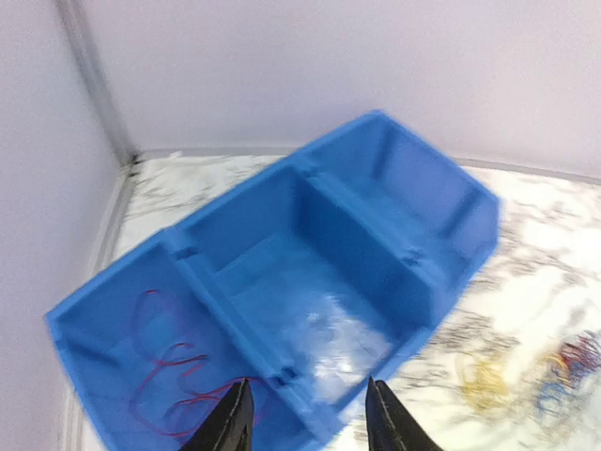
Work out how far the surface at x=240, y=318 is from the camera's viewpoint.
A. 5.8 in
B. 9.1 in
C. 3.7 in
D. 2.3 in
B. 9.1 in
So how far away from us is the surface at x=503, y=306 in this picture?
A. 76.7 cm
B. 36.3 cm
B. 36.3 cm
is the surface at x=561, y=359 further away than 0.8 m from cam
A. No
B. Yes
A. No
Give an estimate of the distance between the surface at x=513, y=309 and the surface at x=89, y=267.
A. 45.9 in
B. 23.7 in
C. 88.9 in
B. 23.7 in
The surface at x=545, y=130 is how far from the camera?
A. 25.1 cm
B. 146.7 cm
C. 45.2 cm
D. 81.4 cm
C. 45.2 cm
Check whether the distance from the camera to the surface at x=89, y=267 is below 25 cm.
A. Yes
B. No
B. No
